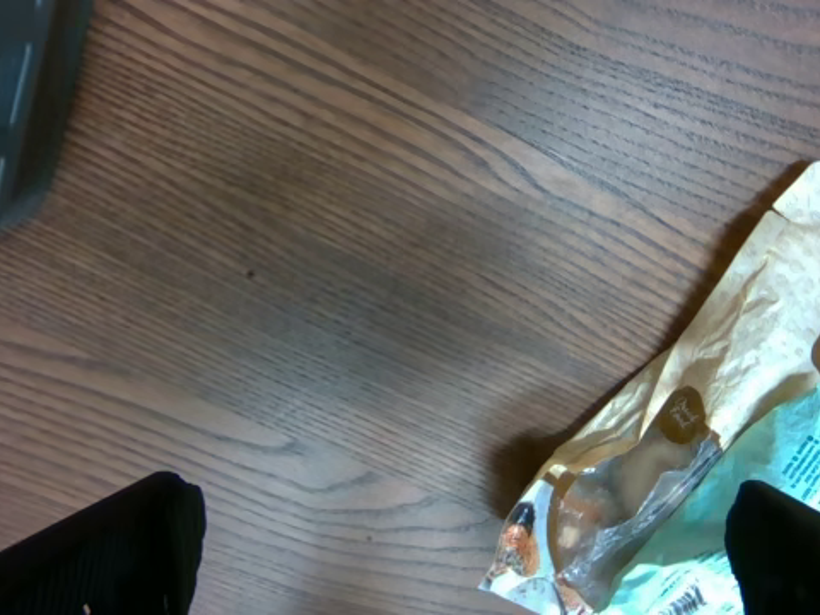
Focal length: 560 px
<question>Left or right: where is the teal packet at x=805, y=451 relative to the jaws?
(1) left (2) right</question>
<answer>(2)</answer>
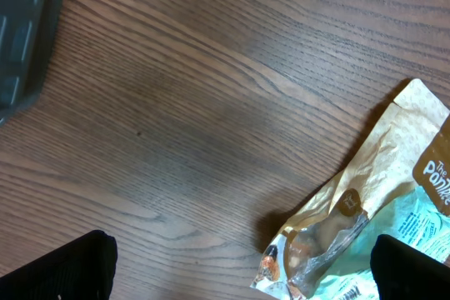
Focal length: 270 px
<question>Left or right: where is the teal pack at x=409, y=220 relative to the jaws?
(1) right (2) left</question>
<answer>(1)</answer>
